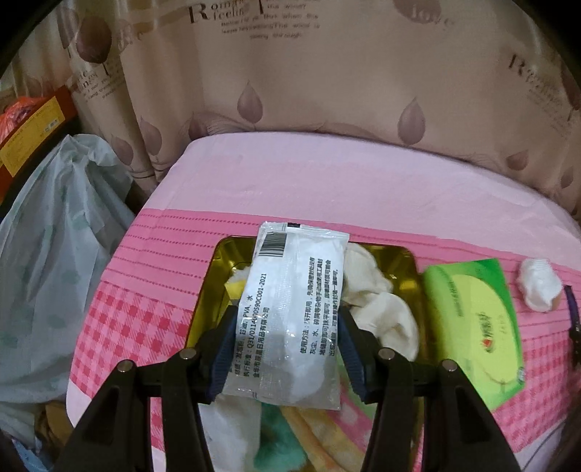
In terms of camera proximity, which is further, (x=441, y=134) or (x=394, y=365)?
(x=441, y=134)

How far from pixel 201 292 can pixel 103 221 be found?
0.596 metres

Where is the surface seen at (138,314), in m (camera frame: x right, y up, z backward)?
(-0.170, -0.074, -0.207)

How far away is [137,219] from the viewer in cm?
29.3

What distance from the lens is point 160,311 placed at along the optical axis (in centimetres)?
20.9

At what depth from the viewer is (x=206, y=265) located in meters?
0.238

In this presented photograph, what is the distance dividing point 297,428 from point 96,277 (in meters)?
0.683

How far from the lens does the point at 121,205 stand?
0.594 metres

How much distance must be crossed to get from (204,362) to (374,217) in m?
0.245

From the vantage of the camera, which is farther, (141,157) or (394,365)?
(141,157)

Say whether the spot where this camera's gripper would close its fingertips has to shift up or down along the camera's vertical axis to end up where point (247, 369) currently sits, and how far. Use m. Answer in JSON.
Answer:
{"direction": "down", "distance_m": 0.022}

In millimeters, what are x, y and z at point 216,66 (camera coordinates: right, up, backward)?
(-124, 326, -282)

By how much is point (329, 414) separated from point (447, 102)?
0.440m

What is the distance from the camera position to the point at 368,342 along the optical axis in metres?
0.081

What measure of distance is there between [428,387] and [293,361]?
0.202 ft

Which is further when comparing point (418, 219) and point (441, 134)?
point (441, 134)

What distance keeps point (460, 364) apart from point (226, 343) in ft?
0.491

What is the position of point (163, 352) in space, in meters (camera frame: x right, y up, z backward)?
(-0.125, -0.104, -0.184)

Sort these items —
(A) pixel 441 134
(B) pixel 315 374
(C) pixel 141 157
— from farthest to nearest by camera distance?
(C) pixel 141 157 → (A) pixel 441 134 → (B) pixel 315 374

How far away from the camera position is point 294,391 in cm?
9.1

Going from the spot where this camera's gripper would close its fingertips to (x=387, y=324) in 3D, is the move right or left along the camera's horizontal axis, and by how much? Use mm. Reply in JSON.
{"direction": "right", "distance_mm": 68}

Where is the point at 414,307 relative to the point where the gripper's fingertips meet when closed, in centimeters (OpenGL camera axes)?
(10.2, -1.1, -2.1)

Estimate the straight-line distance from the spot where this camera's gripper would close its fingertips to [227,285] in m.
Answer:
0.068

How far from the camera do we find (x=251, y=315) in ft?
0.347

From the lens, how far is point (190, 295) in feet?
0.717

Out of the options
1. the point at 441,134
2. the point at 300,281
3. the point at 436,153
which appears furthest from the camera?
the point at 436,153

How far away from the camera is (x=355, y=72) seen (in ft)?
0.800
